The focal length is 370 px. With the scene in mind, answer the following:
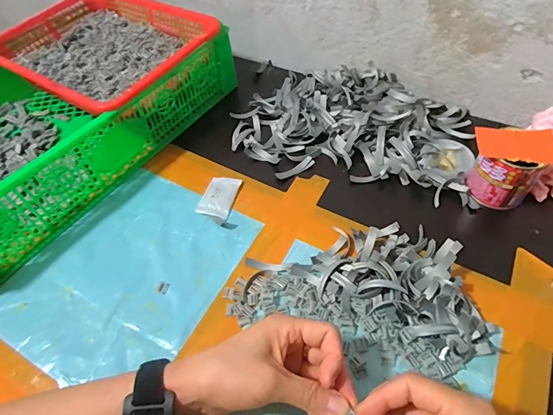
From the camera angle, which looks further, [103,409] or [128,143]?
[128,143]

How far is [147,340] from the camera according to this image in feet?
1.18

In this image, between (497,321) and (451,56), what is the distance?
13.84 inches

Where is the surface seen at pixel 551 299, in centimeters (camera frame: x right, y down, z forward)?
(27.3, 9.2, 36.4)

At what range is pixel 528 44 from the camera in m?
0.45

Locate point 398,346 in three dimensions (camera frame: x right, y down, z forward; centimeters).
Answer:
(11.2, 12.8, 33.8)

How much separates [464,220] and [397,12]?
0.29m

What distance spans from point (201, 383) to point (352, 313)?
16.2 centimetres

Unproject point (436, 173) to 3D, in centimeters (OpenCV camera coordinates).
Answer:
(19.7, -4.1, 45.1)

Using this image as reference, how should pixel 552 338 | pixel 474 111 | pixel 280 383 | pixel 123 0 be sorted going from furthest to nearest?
pixel 123 0, pixel 474 111, pixel 552 338, pixel 280 383

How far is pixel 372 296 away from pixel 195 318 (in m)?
0.18

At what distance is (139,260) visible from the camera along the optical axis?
1.353 feet

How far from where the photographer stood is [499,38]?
1.503 ft

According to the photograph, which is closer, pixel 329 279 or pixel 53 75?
pixel 329 279

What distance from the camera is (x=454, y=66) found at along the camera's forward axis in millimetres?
511

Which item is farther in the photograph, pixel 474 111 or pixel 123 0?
pixel 123 0

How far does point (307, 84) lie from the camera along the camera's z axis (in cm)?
59.2

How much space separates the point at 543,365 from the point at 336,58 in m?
0.48

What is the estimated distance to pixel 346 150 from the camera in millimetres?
500

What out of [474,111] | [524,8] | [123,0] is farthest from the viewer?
[123,0]

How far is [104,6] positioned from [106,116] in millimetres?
323

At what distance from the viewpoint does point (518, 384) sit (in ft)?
1.04

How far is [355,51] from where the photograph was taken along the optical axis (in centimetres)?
56.5
